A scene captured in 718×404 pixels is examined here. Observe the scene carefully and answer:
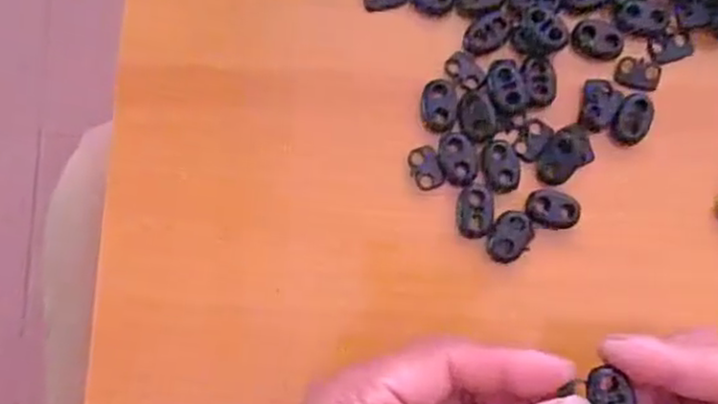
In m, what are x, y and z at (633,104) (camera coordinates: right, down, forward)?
(0.114, -0.041, 0.293)

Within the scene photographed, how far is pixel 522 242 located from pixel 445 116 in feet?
0.202

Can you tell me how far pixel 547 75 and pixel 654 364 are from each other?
0.127 m

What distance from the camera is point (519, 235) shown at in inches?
11.43

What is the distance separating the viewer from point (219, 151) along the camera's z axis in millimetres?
323

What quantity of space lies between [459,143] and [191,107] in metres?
0.120

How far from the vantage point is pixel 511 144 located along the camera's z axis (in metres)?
0.297

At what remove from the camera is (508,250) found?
28.9 centimetres

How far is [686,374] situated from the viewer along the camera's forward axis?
0.747ft

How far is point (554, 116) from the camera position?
0.982 feet

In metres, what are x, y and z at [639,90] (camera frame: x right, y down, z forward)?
(0.117, -0.046, 0.294)

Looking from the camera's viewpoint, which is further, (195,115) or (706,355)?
(195,115)

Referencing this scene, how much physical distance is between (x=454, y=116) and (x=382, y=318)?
0.350 ft

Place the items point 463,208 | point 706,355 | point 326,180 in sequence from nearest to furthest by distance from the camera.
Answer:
point 706,355
point 463,208
point 326,180

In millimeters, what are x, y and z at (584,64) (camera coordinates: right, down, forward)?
(96, -58, 300)

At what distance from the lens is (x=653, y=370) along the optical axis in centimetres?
23.2

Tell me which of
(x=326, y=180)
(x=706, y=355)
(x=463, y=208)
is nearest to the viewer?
(x=706, y=355)

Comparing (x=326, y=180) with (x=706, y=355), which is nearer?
(x=706, y=355)

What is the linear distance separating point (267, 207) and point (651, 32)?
0.186 m

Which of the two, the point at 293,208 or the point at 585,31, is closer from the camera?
the point at 585,31

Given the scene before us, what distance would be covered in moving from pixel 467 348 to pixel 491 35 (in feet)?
0.447

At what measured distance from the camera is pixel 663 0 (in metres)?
0.299

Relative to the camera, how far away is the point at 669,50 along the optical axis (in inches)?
11.83
